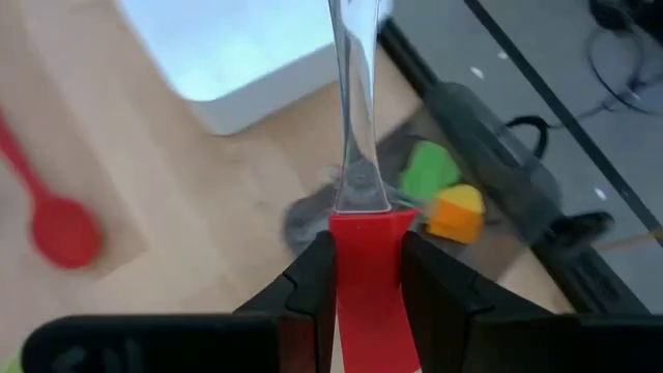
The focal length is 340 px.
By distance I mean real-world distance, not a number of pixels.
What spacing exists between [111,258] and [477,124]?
0.358 metres

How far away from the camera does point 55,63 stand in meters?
0.309

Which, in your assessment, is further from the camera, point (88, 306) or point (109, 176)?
point (109, 176)

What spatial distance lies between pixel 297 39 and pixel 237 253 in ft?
0.606

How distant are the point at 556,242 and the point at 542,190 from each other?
5.4 cm

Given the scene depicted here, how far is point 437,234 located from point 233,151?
0.207 metres

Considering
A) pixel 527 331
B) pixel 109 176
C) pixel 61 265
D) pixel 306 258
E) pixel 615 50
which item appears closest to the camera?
pixel 527 331

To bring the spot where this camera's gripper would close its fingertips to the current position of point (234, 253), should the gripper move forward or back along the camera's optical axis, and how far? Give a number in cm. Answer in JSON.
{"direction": "forward", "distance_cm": 18.1}

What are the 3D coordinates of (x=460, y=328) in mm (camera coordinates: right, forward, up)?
(24, 61, -26)

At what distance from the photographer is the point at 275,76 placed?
0.259m

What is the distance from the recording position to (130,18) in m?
0.244

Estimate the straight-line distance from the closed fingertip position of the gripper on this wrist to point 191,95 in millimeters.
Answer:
188

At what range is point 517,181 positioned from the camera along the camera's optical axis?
0.322m

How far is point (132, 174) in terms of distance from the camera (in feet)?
0.964

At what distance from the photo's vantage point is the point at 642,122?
3.971 ft

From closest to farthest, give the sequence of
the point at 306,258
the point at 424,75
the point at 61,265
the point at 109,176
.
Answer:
the point at 306,258, the point at 61,265, the point at 109,176, the point at 424,75

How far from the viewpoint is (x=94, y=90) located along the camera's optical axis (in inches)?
12.12

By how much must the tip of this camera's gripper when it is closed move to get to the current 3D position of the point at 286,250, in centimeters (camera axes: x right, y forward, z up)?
(-5.1, 18.9, -3.6)

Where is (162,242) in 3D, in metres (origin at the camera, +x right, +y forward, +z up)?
(-0.145, 0.283, -0.046)

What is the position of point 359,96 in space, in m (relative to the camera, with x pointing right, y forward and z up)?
(0.008, 0.103, 0.028)

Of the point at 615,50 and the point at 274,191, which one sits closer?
the point at 274,191

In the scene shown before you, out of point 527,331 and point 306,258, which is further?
point 306,258

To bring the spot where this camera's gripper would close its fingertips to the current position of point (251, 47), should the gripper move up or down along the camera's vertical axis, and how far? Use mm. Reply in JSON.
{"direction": "up", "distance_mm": 130}

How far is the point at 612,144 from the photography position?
1.164 m

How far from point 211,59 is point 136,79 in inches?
4.56

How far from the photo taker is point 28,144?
0.286 metres

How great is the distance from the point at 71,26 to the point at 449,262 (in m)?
0.408
